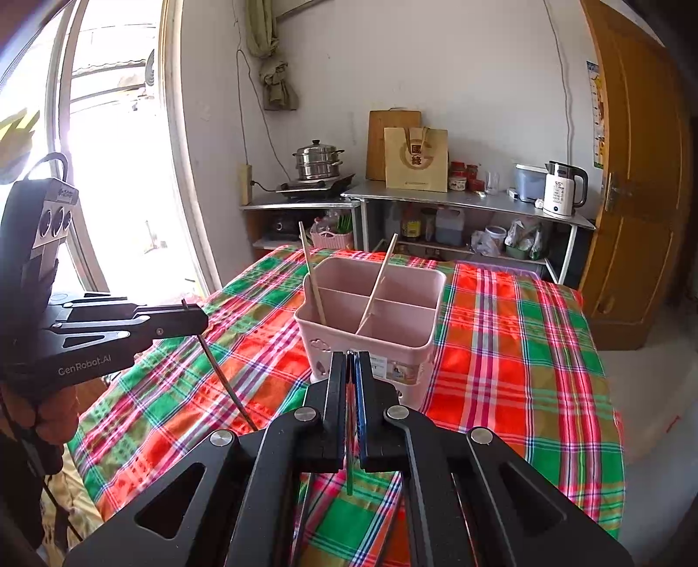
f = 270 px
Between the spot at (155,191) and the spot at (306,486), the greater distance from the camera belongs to the spot at (155,191).
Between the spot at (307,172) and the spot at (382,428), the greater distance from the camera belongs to the spot at (307,172).
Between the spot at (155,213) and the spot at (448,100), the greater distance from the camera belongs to the spot at (155,213).
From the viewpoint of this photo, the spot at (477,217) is 1.38 m away.
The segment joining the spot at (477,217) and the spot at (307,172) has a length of 0.99 m.
